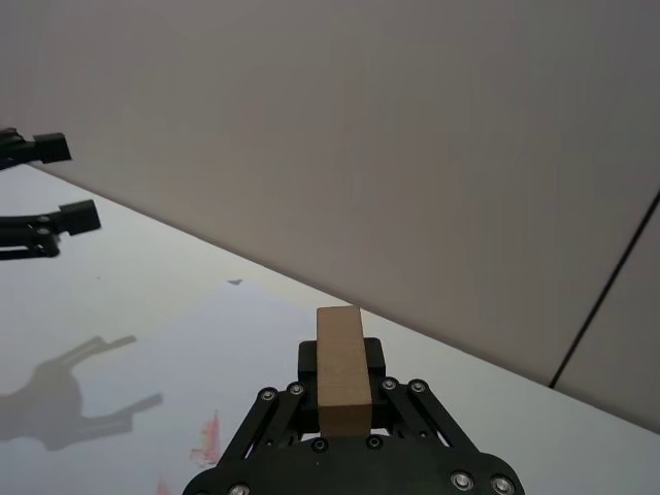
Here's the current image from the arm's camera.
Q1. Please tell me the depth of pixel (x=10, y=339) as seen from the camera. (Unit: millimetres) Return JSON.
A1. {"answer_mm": 384}

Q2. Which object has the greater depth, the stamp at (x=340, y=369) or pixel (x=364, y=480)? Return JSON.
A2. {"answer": "stamp at (x=340, y=369)"}

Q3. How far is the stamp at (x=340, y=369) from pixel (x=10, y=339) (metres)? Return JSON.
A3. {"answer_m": 0.394}

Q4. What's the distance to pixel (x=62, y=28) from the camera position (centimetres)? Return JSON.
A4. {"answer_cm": 53.9}

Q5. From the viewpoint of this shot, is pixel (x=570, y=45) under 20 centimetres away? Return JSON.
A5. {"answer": false}

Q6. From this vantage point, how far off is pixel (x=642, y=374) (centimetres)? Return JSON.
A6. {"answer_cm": 40.0}

